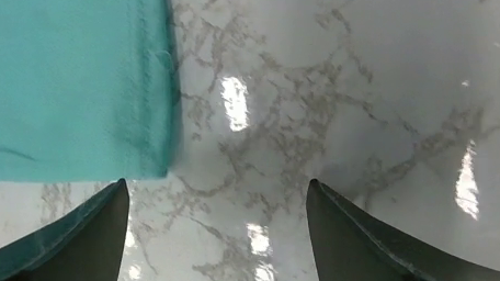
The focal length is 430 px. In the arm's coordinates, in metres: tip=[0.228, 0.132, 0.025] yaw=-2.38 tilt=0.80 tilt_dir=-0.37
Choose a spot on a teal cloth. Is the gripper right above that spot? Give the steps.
Teal cloth: at (23, 44)
Spot straight below the gripper: (234, 182)
Gap right in the picture ≈ -0.100 m
Gap up in the picture ≈ 0.054 m
Picture right, in the arm's axes = (cos(yaw), sin(yaw)) = (cos(-2.38), sin(-2.38)) = (-0.724, -0.690)
Picture up, in the arm's axes = (-sin(yaw), cos(yaw)) = (0.690, -0.724)
Move = gap right × picture right + gap up × picture up = -0.100 × (-0.724, -0.690) + 0.054 × (0.690, -0.724) = (0.110, 0.030) m
Target = tip + move = (0.228, 0.132) + (0.110, 0.030) = (0.338, 0.162) m
Distance to move = √(0.110² + 0.030²) = 0.114 m
Lined up (within 0.02 m)? 0.114 ≥ 0.02, so no
